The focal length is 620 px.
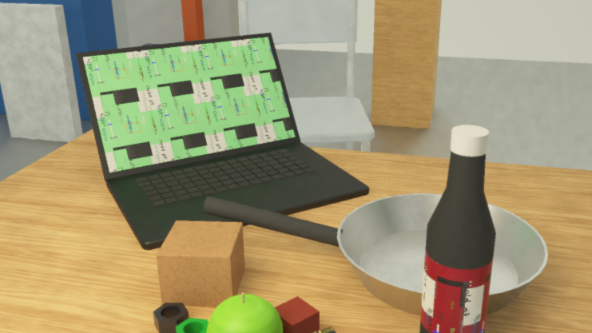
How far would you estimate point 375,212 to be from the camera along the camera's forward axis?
809mm

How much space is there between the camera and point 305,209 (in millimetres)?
888

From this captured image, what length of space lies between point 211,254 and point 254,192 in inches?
10.62

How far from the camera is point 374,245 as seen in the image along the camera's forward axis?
2.586 ft

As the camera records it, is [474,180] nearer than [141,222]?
Yes

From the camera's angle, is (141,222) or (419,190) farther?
(419,190)

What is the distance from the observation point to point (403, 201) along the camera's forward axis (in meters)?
0.826

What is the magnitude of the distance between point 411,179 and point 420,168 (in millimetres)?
48

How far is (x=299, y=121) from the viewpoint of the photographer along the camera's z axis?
203.9 centimetres

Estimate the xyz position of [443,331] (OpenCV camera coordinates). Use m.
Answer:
(0.133, 0.149, 0.559)

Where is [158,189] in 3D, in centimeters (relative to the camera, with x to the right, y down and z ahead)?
(-20.7, 3.5, 93.6)

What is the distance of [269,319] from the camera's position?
56.7 cm

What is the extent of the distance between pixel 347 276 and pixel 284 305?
0.130m

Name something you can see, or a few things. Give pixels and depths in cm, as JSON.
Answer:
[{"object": "box", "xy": [201, 263], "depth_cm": 65.9}, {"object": "nut", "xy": [169, 317], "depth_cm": 66.0}, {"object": "bottle", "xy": [458, 253], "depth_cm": 52.4}, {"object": "pan", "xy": [401, 245], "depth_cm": 78.7}]

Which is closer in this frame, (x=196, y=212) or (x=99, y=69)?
(x=196, y=212)

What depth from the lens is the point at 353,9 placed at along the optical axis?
2.154 metres

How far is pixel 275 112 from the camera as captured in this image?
1113 mm

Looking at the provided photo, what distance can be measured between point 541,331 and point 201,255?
36.0cm
